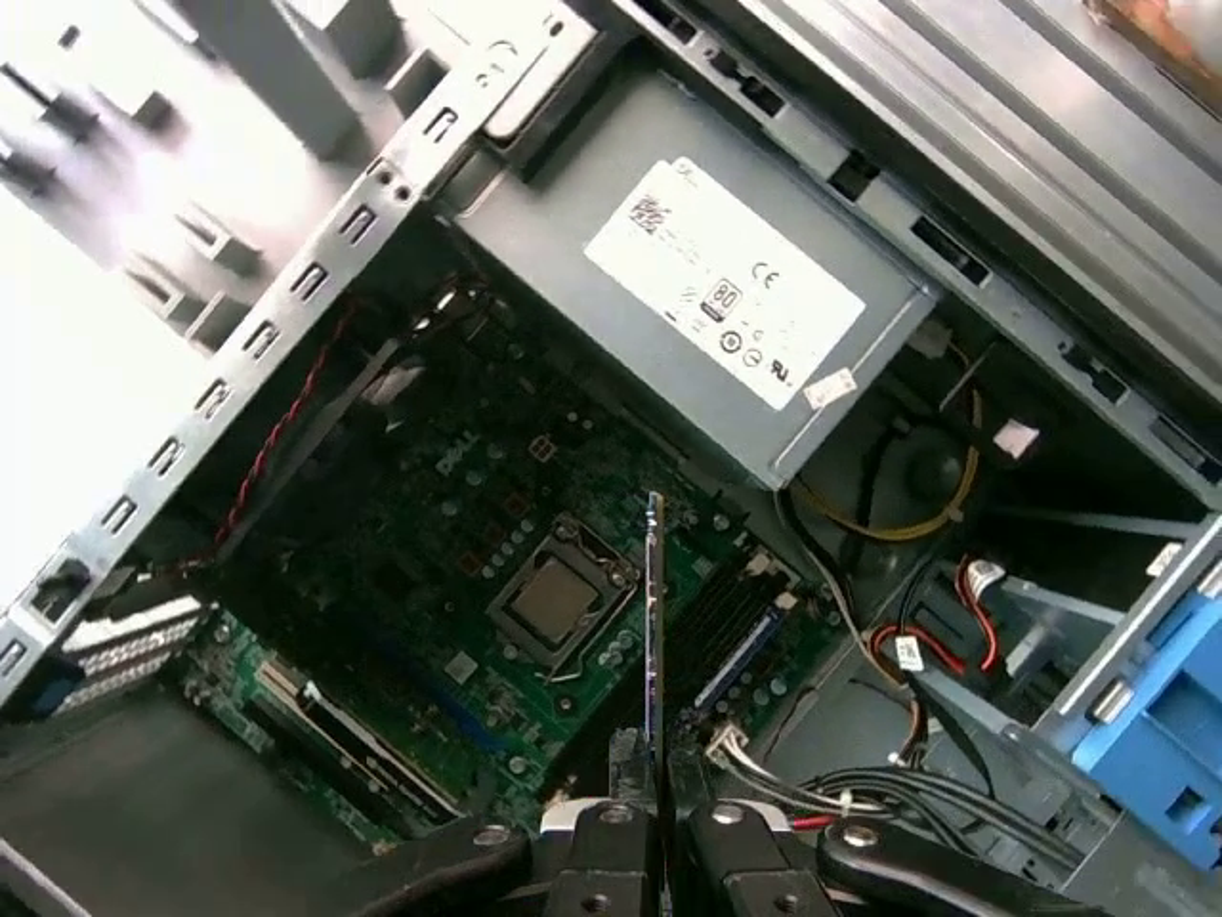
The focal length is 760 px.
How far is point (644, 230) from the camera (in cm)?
23.2
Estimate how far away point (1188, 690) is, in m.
0.22
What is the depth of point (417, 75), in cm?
35.2
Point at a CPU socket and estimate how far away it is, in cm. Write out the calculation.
Position in the image: (575, 583)
Endpoints: (519, 646), (605, 544)
Apparent span = √((605 − 519)² + (646 − 544)²) = 133 px
True span ≈ 6.5 cm
Distance from the camera = focal length × true span / apparent span = 760 × 6.5 / 133 = 37.1 cm
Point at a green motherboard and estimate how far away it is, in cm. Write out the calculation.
Position in the image: (422, 660)
Endpoints: (348, 826), (667, 453)
Apparent span = √((667 − 348)² + (826 − 453)²) = 491 px
True span ≈ 24.6 cm
Distance from the camera = focal length × true span / apparent span = 760 × 24.6 / 491 = 38.1 cm
